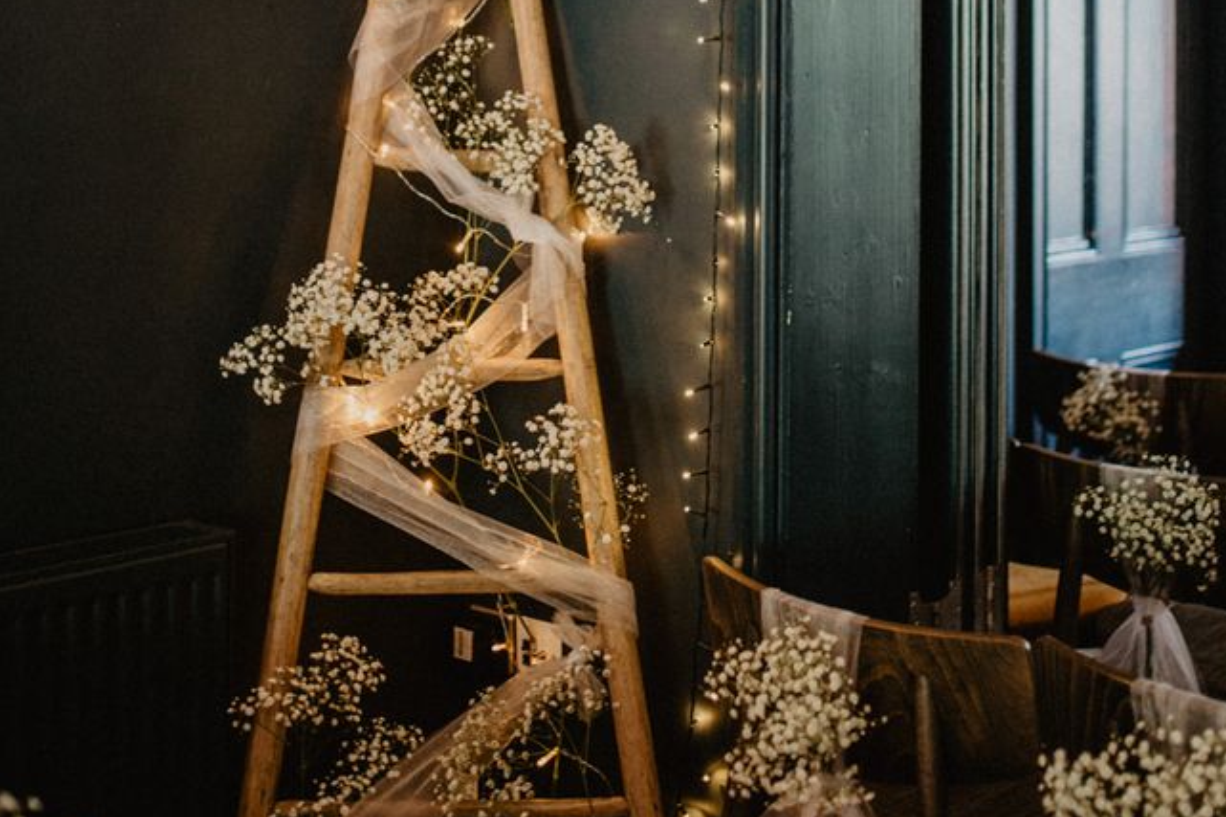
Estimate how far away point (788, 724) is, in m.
2.242
